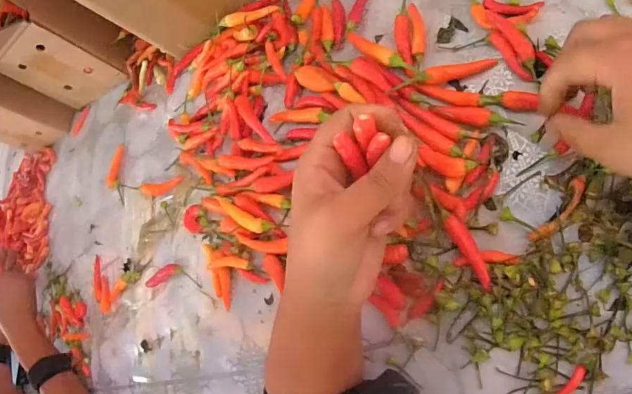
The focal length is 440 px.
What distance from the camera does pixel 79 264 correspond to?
52.1 centimetres

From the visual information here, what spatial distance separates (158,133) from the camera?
1.567 ft

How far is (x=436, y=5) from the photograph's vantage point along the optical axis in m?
0.331

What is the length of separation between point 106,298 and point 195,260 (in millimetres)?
159

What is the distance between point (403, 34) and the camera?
33.3cm

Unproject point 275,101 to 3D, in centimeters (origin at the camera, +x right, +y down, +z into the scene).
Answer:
(-3.9, -8.6, 39.1)

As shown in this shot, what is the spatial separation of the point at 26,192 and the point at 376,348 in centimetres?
66.2

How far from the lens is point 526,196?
0.872ft

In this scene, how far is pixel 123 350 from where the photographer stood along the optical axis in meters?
0.441

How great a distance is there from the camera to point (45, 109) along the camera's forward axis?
0.596m

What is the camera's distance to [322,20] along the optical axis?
38.0 cm

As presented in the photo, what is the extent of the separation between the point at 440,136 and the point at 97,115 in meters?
0.503

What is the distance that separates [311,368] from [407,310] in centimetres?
8.1

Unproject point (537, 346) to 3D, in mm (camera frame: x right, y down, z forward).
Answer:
(133, 95, 234)

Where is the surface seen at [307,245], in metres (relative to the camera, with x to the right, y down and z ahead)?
(-0.005, 0.025, 0.226)

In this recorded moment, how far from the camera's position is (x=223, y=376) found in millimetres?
360
